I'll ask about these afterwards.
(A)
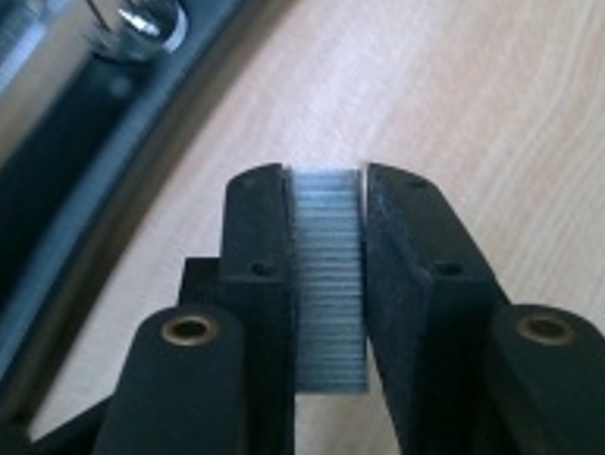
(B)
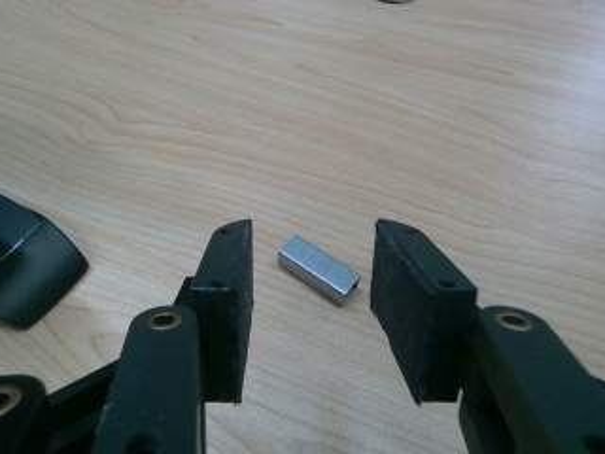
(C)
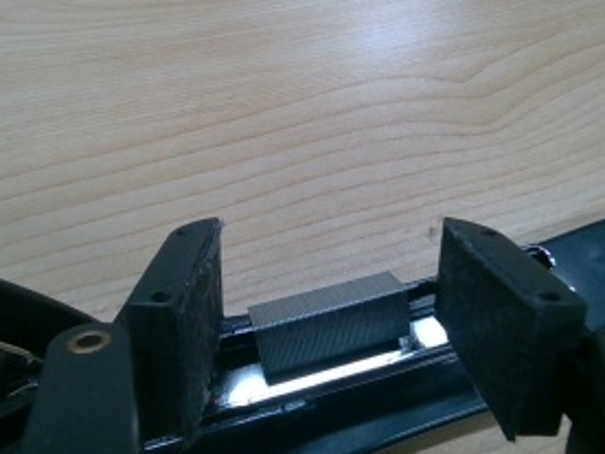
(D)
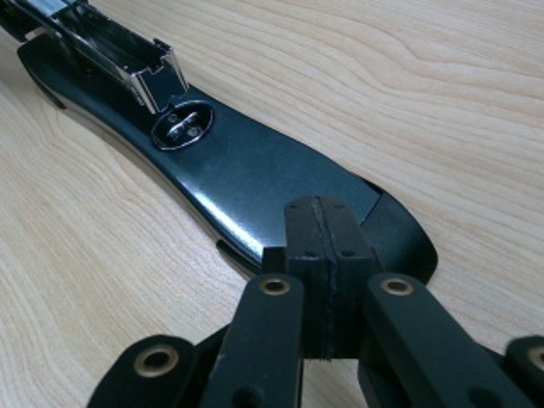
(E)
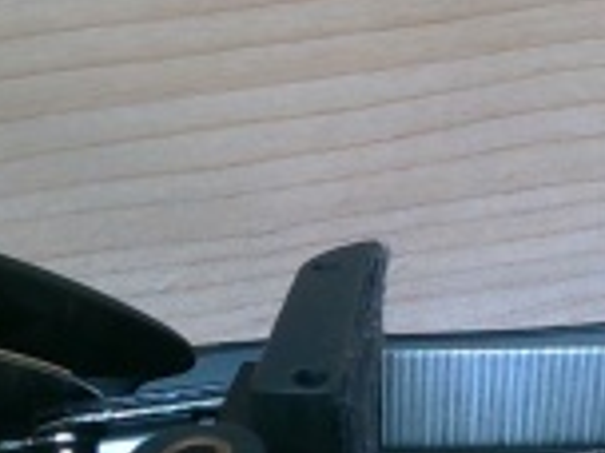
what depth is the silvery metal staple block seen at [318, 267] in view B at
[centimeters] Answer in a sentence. The range from the camera to the silvery metal staple block seen at [318, 267] in view B is 17.5 centimeters.
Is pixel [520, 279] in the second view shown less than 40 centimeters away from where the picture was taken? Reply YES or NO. YES
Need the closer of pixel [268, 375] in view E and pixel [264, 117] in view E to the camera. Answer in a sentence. Of pixel [268, 375] in view E and pixel [264, 117] in view E, the shallower in depth is pixel [268, 375] in view E.
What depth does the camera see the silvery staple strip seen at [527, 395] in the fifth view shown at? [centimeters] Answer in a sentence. From where the picture was taken, the silvery staple strip seen at [527, 395] in the fifth view shown is about 9.4 centimeters away.
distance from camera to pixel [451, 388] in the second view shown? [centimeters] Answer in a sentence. The estimated depth of pixel [451, 388] in the second view shown from the camera is 7.8 centimeters.
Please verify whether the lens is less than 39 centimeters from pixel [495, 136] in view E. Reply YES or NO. YES
